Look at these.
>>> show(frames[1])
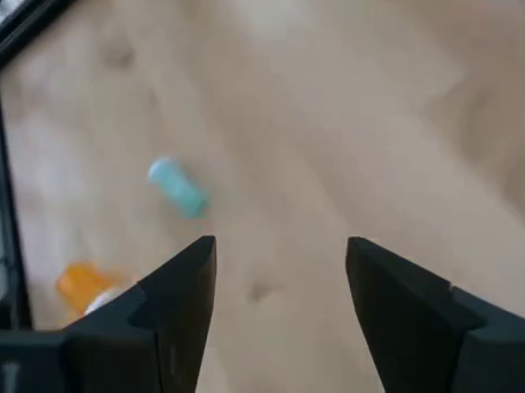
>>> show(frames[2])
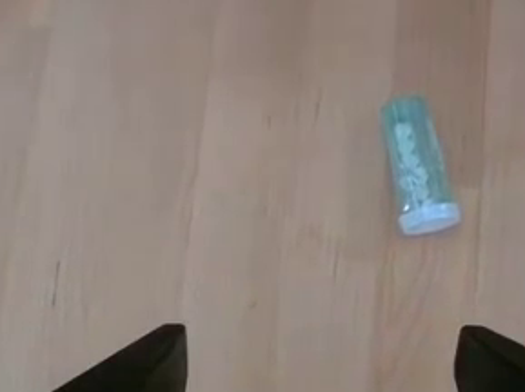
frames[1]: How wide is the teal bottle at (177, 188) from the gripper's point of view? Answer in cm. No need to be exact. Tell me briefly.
Just about 3 cm.
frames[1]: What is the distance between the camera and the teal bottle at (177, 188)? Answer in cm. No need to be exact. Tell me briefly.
Close to 35 cm.
